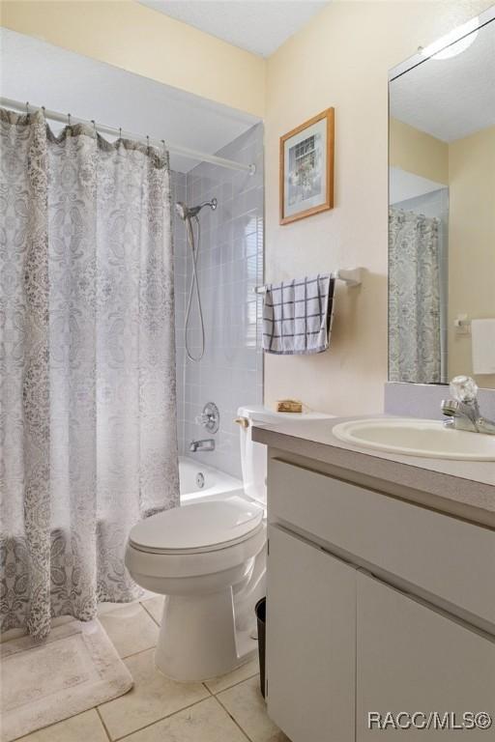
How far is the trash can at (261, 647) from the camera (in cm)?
134.1
